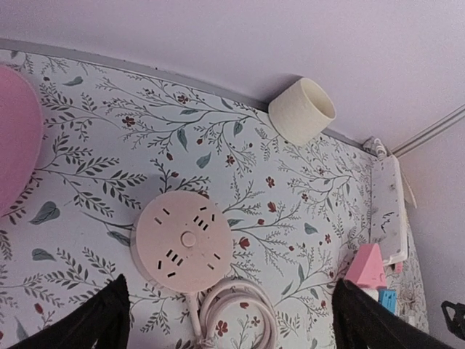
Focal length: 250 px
**Question:** Are the jaws nearer the pink plate at column 14, row 139 or the round pink socket at column 182, row 242?
**Answer:** Closer one's the round pink socket.

